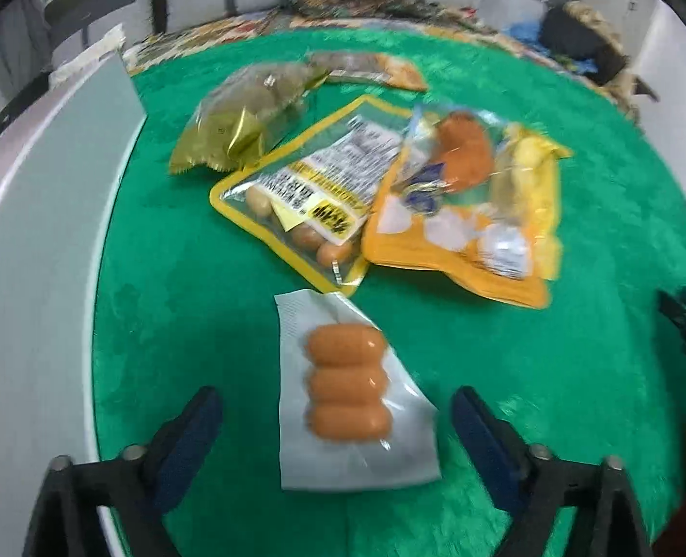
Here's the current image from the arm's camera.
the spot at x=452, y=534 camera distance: 0.095 metres
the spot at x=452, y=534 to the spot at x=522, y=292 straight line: 0.123 metres
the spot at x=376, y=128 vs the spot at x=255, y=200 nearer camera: The spot at x=255, y=200
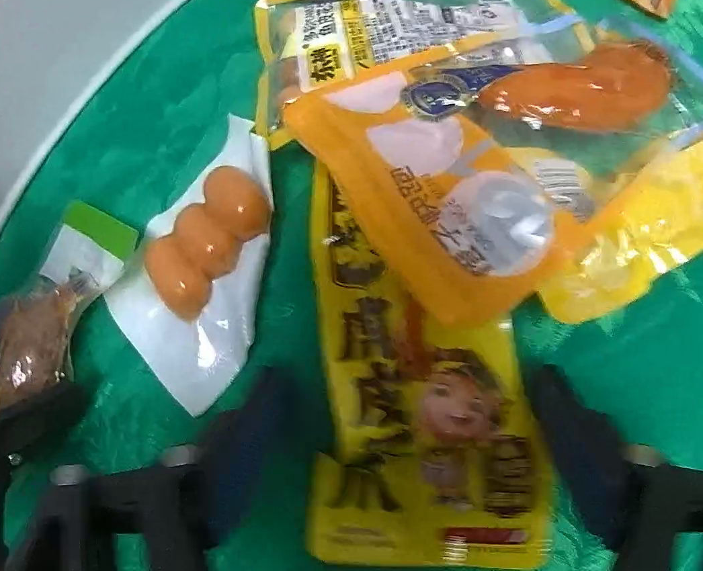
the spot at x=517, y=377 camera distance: 0.112 metres
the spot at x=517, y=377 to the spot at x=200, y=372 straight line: 0.101 metres
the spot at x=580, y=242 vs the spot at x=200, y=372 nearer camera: The spot at x=580, y=242
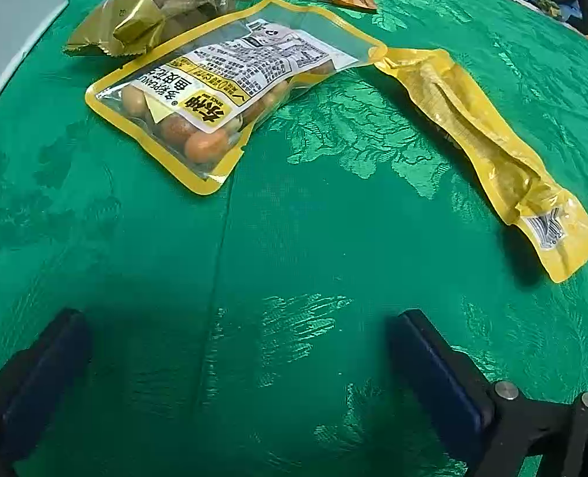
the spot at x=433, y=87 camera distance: 0.173 metres
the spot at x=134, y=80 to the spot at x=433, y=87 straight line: 0.157 metres
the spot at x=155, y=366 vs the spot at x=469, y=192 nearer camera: The spot at x=155, y=366
